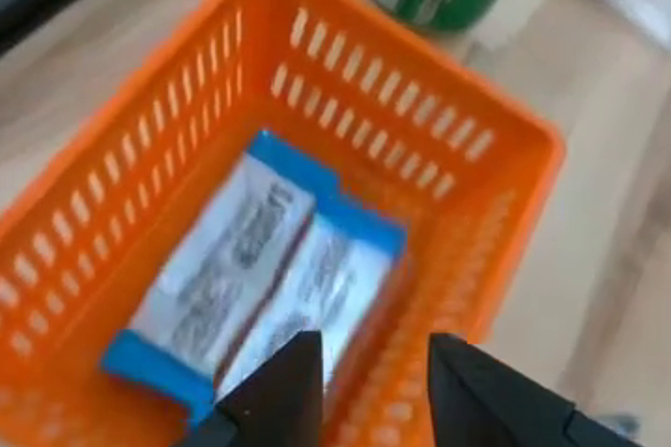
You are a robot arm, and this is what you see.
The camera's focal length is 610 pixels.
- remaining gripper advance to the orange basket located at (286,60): 0.118 meters
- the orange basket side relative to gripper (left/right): left
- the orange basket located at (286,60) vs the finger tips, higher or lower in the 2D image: higher
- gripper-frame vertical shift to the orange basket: up 0.046 meters
